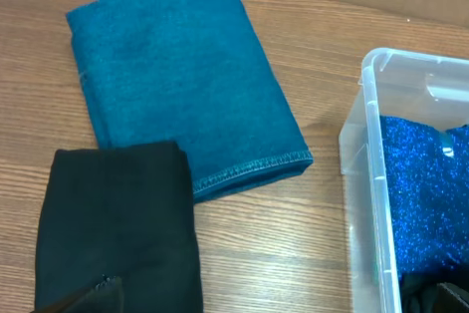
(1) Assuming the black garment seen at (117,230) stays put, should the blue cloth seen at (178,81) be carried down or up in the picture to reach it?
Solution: down
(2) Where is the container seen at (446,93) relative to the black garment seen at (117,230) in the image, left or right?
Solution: right
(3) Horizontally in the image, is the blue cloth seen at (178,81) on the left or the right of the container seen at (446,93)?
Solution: left
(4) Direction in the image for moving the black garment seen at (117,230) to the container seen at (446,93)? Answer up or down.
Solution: up
